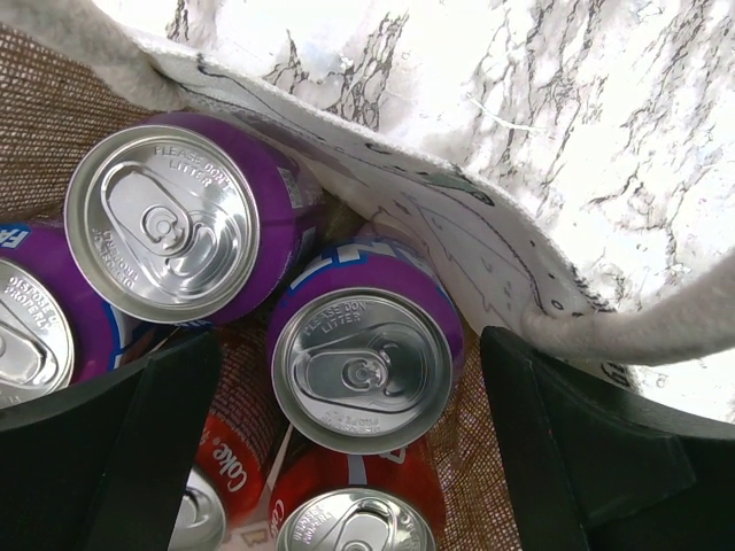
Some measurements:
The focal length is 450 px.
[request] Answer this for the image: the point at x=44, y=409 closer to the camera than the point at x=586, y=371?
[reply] yes
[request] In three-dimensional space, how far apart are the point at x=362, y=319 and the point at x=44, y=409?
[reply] 7.7 cm
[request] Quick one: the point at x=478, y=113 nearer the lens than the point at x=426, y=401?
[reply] no
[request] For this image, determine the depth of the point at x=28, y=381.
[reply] 13.5 cm
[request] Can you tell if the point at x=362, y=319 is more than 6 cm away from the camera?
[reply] yes
